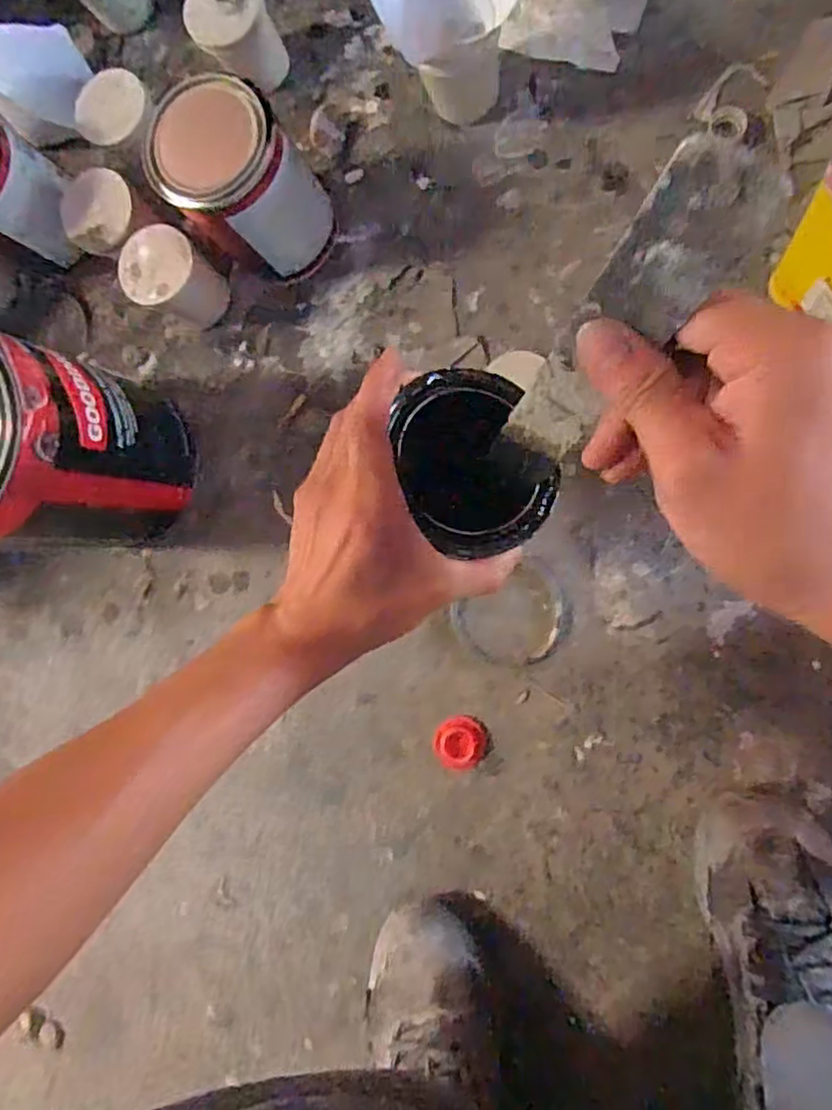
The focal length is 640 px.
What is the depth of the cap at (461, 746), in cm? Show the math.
Endpoints: (432, 743), (491, 743)
Real size ≈ 5.1 cm
Size in pixels = 491 − 432 = 59 px
Distance = focal length × real size ÷ size in pixels = 640 × 5.1 ÷ 59 = 55.3 cm
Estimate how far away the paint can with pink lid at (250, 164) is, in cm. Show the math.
Endpoints: (164, 98), (325, 259)
Real size ≈ 19.3 cm
Size in pixels = √((325 − 164)² + (259 − 98)²) = 228 px
Distance = focal length × real size ÷ size in pixels = 640 × 19.3 ÷ 228 = 54.2 cm
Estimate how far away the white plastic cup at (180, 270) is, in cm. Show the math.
Endpoints: (118, 257), (231, 300)
Real size ≈ 11.2 cm
Size in pixels = √((231 − 118)² + (300 − 257)²) = 121 px
Distance = focal length × real size ÷ size in pixels = 640 × 11.2 ÷ 121 = 59.2 cm
